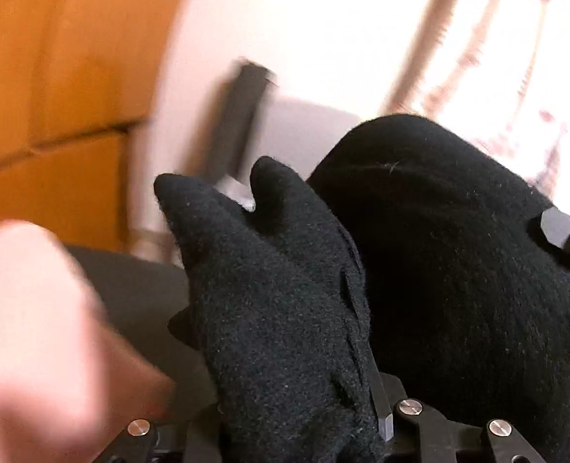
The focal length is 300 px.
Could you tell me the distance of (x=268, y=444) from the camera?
5.9cm

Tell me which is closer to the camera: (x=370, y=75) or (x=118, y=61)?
(x=118, y=61)

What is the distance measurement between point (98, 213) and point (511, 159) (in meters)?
1.703

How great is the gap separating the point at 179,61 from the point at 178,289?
42.92 inches

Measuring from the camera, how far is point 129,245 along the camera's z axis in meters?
1.233

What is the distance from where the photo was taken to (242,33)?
1.073m

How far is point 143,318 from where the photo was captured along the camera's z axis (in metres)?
0.433

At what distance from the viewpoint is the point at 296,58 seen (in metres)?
1.110

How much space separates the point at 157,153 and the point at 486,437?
1483 millimetres

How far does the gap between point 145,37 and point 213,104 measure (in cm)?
44.3

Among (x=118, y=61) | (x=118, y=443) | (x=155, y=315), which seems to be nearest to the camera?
(x=118, y=443)

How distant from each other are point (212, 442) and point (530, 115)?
1.543 meters

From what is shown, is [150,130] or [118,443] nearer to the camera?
[118,443]

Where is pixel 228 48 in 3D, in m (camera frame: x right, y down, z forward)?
(-0.255, -0.784, 1.102)

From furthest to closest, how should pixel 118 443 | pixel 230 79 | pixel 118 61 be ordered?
pixel 230 79, pixel 118 61, pixel 118 443

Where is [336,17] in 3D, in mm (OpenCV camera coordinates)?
(181, -910, 1021)

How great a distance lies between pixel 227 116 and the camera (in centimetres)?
109.3

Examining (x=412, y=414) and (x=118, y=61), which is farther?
(x=118, y=61)

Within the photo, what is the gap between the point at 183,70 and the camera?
1143 mm

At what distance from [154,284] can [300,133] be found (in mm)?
747

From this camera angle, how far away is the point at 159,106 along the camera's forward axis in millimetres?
1215

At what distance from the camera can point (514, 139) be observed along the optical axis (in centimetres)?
101.7

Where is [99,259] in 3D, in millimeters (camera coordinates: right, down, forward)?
(-380, 44, 531)
